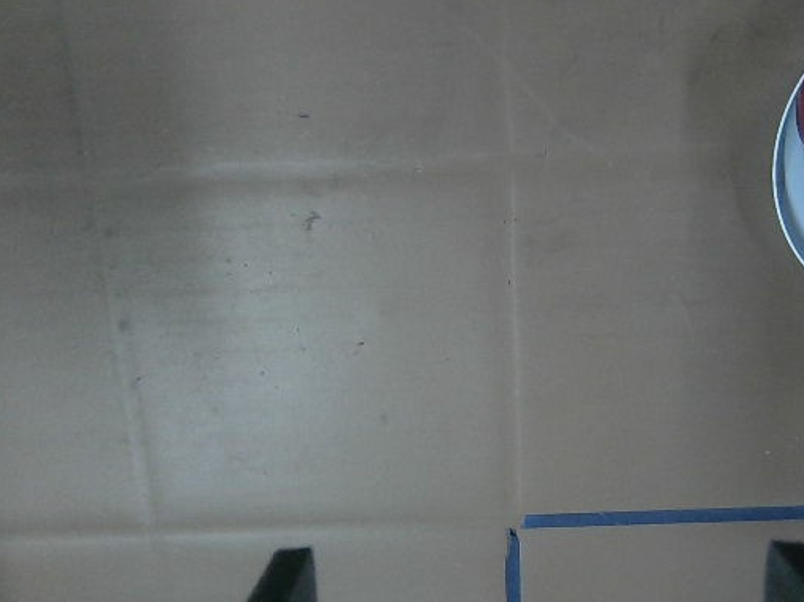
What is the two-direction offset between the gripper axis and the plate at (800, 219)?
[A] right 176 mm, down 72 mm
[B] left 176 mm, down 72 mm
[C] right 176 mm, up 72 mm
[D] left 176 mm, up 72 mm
[C]
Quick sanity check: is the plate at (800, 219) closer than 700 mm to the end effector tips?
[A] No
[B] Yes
[B]
